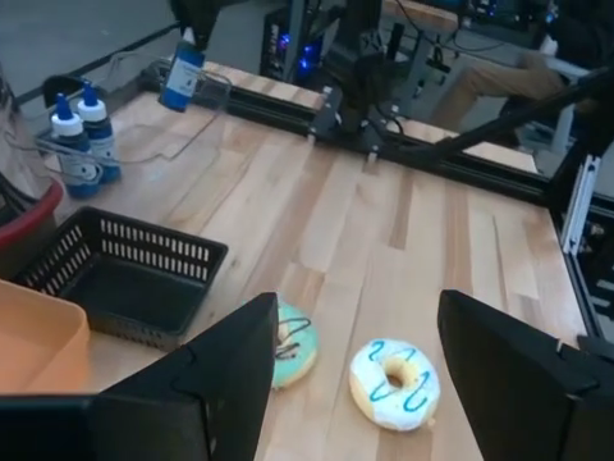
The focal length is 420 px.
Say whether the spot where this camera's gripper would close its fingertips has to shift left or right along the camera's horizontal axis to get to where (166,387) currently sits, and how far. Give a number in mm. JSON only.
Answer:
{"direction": "left", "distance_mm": 35}

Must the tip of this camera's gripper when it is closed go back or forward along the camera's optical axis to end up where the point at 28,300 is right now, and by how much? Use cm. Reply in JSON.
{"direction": "forward", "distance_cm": 22.0}

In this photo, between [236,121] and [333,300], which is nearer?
[333,300]

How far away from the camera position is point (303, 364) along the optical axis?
36.3cm

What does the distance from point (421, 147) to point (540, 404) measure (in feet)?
2.217

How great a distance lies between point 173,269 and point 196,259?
3.2 centimetres

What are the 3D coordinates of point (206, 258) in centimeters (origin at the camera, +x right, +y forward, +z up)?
(-10.1, 42.4, -2.8)

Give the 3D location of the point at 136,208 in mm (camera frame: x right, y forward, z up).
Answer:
(-207, 514, 27)

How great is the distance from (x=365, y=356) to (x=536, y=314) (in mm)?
252

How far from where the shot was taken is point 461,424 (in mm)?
368

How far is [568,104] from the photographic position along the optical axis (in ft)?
1.874

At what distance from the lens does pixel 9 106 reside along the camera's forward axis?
343 mm

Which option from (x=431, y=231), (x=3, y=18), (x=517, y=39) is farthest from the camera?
(x=3, y=18)

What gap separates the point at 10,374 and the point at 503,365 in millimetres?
393

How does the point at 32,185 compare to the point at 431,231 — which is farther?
the point at 431,231

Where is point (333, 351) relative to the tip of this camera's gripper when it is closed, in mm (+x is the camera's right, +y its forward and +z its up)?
(11, 297, -99)

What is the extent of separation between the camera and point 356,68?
602 mm

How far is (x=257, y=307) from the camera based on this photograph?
93mm

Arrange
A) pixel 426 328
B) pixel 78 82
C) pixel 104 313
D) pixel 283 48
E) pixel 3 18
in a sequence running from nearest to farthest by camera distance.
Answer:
1. pixel 104 313
2. pixel 426 328
3. pixel 78 82
4. pixel 283 48
5. pixel 3 18

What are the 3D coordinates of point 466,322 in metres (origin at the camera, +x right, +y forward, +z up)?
(0.034, 0.087, -0.020)

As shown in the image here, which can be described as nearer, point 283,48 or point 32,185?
point 32,185

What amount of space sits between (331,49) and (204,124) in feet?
0.780

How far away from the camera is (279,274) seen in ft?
1.541

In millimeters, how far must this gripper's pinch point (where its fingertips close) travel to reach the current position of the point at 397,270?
410

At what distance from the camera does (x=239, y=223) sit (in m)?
0.525

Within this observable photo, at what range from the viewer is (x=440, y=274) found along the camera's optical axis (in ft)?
1.680

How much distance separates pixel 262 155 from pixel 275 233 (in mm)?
179
